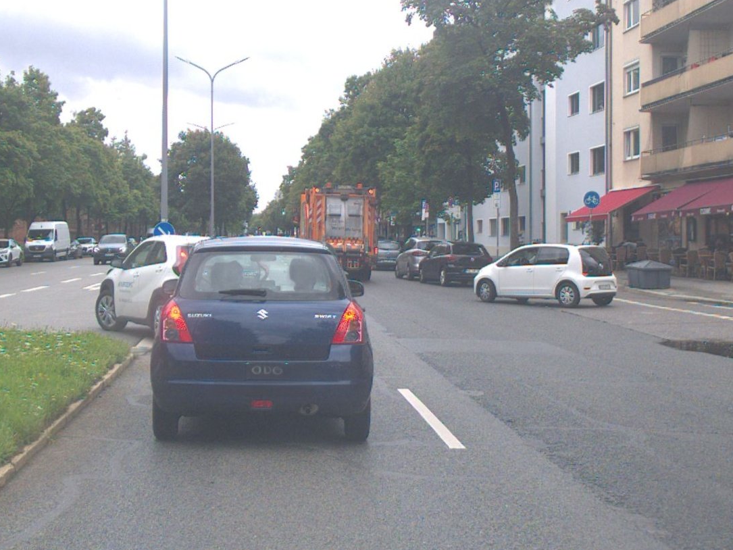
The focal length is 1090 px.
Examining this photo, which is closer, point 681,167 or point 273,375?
point 273,375

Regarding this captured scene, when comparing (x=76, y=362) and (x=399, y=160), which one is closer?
(x=76, y=362)

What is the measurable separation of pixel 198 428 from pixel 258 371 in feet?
2.67

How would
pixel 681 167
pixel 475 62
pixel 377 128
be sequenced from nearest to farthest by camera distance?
1. pixel 475 62
2. pixel 681 167
3. pixel 377 128

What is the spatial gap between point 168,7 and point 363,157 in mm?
34785

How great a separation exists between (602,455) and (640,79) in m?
41.5

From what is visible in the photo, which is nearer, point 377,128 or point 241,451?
point 241,451

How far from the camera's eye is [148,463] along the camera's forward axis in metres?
7.44

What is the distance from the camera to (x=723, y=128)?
4173 cm

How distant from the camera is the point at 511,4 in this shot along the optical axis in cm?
3867

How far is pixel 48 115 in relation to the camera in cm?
7792

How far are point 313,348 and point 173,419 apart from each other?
1.12 m

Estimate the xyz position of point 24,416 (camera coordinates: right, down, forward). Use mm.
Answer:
(-2383, 943, 7510)

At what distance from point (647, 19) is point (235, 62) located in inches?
883

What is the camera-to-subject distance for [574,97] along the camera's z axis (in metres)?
57.3

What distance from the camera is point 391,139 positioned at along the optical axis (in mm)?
61221

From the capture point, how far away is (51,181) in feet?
242

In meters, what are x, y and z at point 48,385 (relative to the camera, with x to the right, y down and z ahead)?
(-2.60, 0.87, 8.83)

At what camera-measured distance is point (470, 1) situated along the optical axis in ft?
117

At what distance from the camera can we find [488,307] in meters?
25.3

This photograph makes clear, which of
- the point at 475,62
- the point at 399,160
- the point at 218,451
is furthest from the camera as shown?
the point at 399,160

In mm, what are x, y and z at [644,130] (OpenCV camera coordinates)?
(11812, -5871, 47183)

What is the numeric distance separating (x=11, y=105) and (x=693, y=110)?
37465 millimetres
